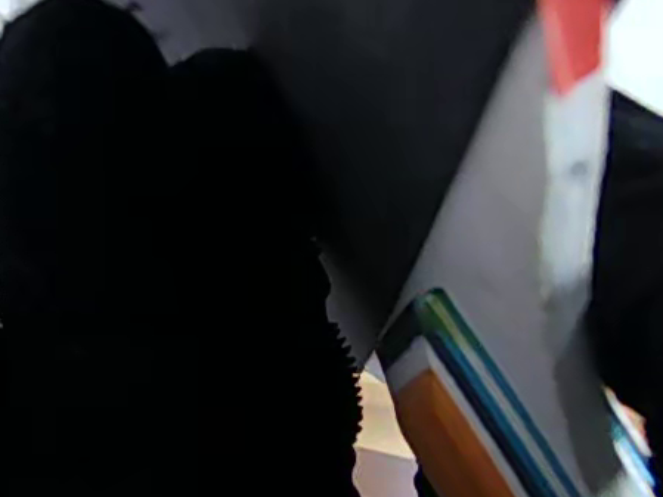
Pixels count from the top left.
What's the 3D distance the spot at pixel (623, 429) to the spot at pixel (507, 245)? Round it.
around 2 centimetres
Please report the distance between the lens and the spot at pixel (579, 142). Round it.
around 7 centimetres
What's the distance from my viewpoint to the spot at pixel (539, 73)? Round it.
around 6 centimetres
In three-dimensional space, how far apart are the spot at pixel (539, 73) and the spot at pixel (651, 183)? Round it.
around 2 centimetres
How far apart are the spot at pixel (579, 142) and the spot at pixel (338, 216) in real space, point to point? Round it.
around 4 centimetres
Distance from camera to the spot at pixel (651, 183): does it exceed 3.9 centimetres? (Y/N)
Y
